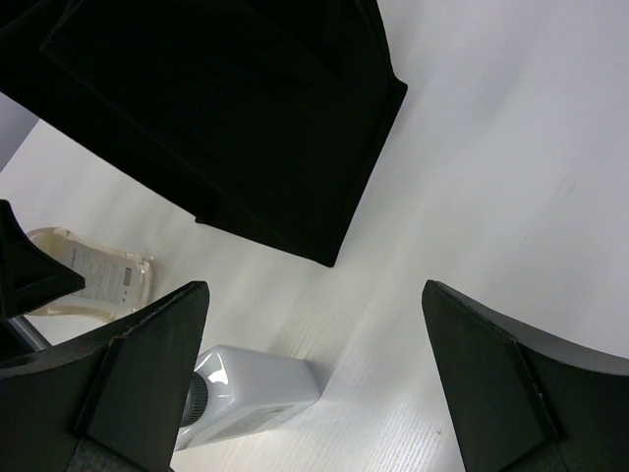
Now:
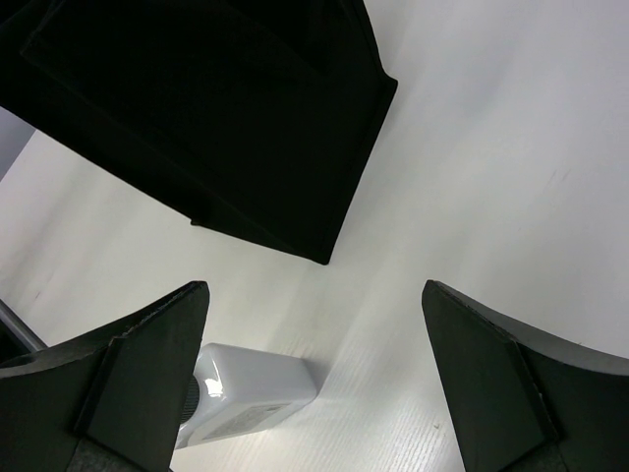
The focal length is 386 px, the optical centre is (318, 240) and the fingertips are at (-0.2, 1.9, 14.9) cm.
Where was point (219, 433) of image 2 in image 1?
[224, 434]
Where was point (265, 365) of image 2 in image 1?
[271, 367]
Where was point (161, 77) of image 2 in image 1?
[178, 76]
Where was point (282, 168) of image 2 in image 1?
[292, 170]
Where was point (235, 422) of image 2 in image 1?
[240, 423]
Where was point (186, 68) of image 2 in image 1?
[203, 68]
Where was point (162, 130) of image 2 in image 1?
[177, 130]
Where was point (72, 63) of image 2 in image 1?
[91, 60]
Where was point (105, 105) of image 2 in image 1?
[122, 104]
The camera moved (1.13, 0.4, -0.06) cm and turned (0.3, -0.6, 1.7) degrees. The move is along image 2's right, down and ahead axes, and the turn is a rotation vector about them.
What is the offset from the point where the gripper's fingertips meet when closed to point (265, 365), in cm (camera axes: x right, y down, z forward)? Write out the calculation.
Same point in image 1: (271, 367)
Lens distortion: small
With the camera's turn undone = (271, 367) rotated by (-0.3, 0.6, -1.7) degrees = (279, 370)
Parallax in x = 279 - 265 = 14 px
Pixels from centre = 279 - 318 = -39 px
Depth = (focal length * move right - pixels from centre * move ahead) / parallax = (386 * 1.13 - (-39) * (-0.06)) / 14 = (436.18 - 2.34) / 14 = 433.84 / 14 = 31.0 cm
Right of the camera = (x - centre x) * depth / focal length = (265 - 318) * 31.0 / 386 = -4.3 cm
Down from the camera = (y - centre y) * depth / focal length = (365 - 240) * 31.0 / 386 = 10.0 cm
From the fingertips = (right, down, depth) - fingertips = (-4.3, 10.0, 31.0) - (-0.2, 1.9, 14.9) = (-4.1, 8.1, 16.1) cm
Would closing now pinch that exact spot? no
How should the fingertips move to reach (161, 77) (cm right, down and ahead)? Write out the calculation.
Same point in image 1: (178, 76)
Lens distortion: small
With the camera's turn undone = (178, 76) rotated by (-0.3, 0.6, -1.7) degrees = (178, 83)
Parallax in x = 178 - 161 = 17 px
Pixels from centre = 178 - 318 = -140 px
Depth = (focal length * move right - pixels from centre * move ahead) / parallax = (386 * 1.13 - (-140) * (-0.06)) / 17 = (436.18 - 8.4) / 17 = 427.78 / 17 = 25.2 cm
Right of the camera ~ -10.3 cm
Down from the camera ~ -10.8 cm
From the fingertips = (right, down, depth) - fingertips = (-10.3, -10.8, 25.2) - (-0.2, 1.9, 14.9) = (-10.1, -12.7, 10.3) cm
Would closing now pinch that exact spot? no
